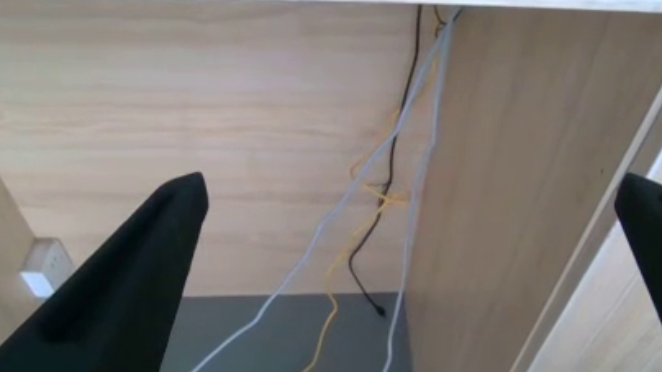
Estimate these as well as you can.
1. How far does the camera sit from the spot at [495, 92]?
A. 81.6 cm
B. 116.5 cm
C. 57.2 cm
C. 57.2 cm
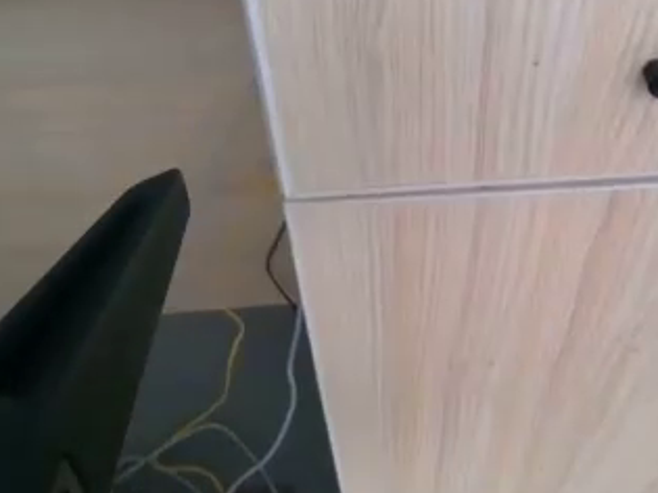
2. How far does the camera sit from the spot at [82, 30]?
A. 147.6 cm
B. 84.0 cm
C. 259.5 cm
B. 84.0 cm
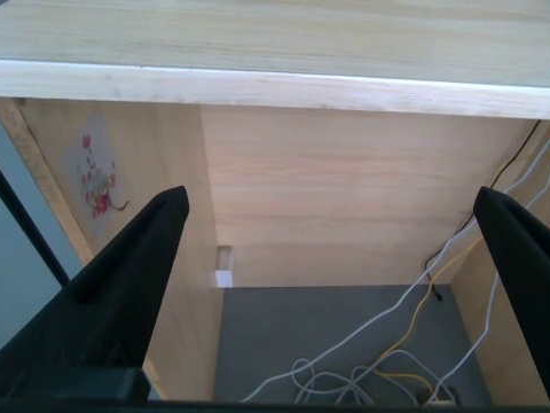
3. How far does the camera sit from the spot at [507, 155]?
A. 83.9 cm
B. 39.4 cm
A. 83.9 cm
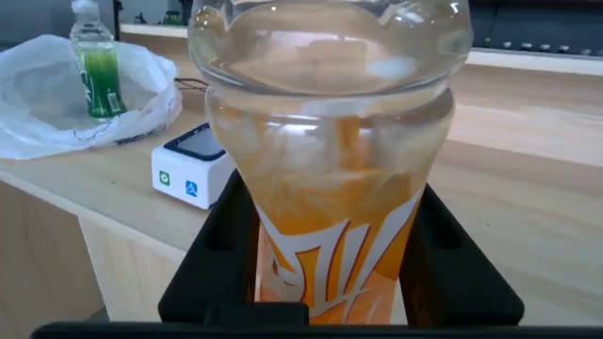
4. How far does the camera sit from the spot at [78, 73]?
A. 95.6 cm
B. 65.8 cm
B. 65.8 cm
